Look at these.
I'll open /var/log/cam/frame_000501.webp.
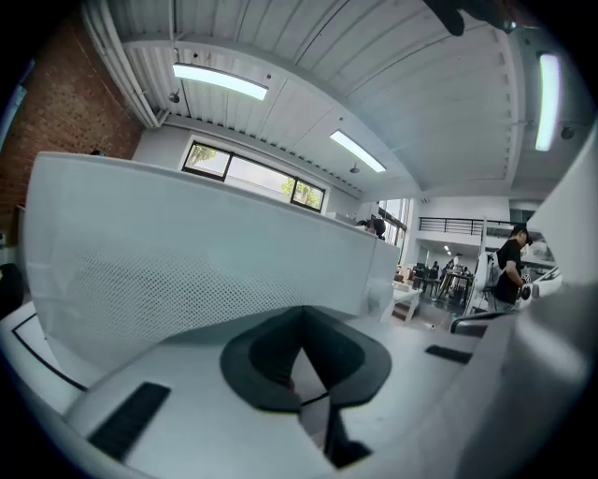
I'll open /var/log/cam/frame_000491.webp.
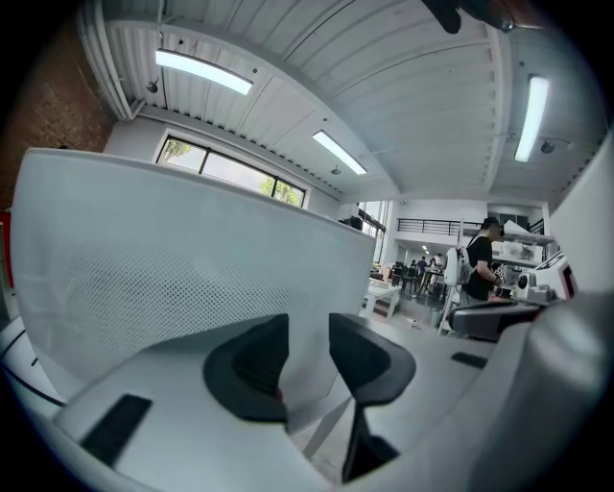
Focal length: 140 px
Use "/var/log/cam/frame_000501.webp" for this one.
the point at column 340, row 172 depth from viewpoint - 3.30 m.
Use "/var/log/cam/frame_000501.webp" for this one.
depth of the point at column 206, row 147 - 2.38 m.
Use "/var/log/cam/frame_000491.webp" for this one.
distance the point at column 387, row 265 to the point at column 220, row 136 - 5.63 m.
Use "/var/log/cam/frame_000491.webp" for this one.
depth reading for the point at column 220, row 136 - 2.10 m.
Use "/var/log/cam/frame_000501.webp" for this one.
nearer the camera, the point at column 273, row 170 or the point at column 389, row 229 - The point at column 273, row 170.
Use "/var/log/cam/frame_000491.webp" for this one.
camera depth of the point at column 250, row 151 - 2.57 m.
